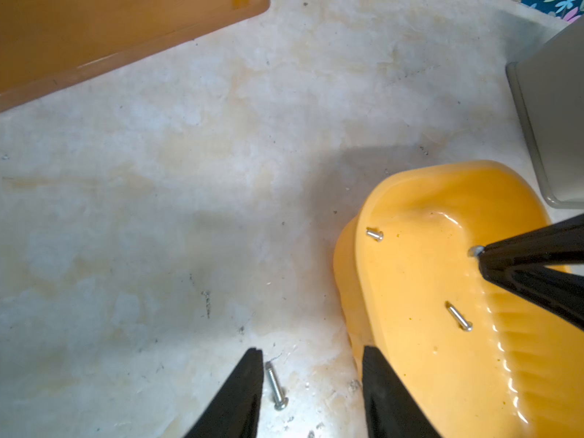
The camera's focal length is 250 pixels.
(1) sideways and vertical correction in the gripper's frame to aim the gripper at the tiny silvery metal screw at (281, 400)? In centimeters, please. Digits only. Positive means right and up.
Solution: [-2.5, -8.0]
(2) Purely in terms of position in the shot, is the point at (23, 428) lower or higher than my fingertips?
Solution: lower
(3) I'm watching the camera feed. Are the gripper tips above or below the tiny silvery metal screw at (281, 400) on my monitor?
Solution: above
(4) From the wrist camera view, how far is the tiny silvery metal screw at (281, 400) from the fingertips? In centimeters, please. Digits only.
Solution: 8.9
